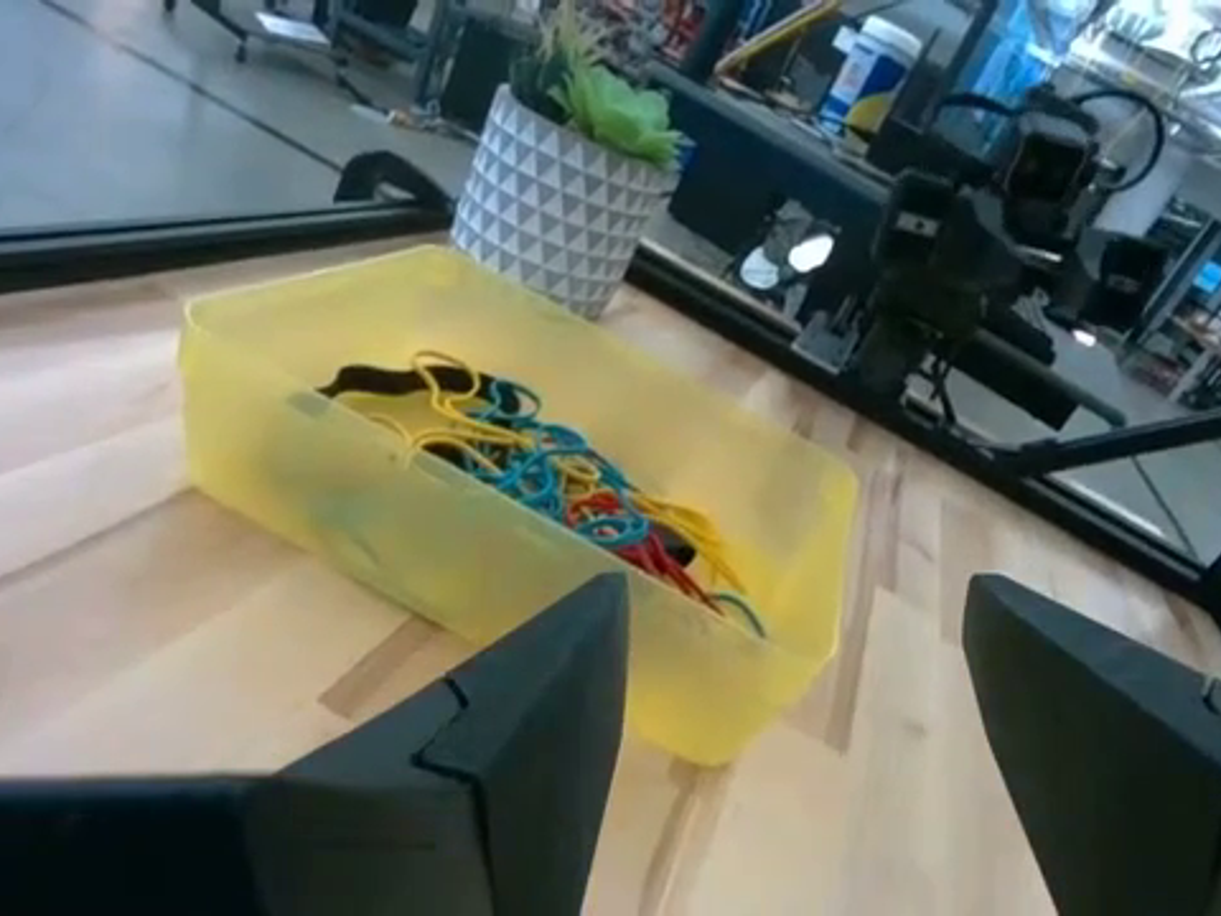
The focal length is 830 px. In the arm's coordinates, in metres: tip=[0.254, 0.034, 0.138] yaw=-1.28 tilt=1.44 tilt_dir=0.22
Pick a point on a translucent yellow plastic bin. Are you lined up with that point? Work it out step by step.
Translucent yellow plastic bin: at (298, 461)
Spot straight below the gripper: below the picture
Error right in the picture ≈ -0.105 m
Error up in the picture ≈ 0.128 m
Picture right, in the arm's axes = (cos(yaw), sin(yaw)) = (cos(-1.28), sin(-1.28)) = (0.287, -0.958)
Picture up, in the arm's axes = (-sin(yaw), cos(yaw)) = (0.958, 0.287)
Move = error right × picture right + error up × picture up = -0.105 × (0.287, -0.958) + 0.128 × (0.958, 0.287) = (0.092, 0.137) m
New position = tip + move = (0.254, 0.034) + (0.092, 0.137) = (0.346, 0.171) m
Length of the move = √(0.092² + 0.137²) = 0.165 m
Lined up (within 0.02 m)? 0.165 ≥ 0.02, so no
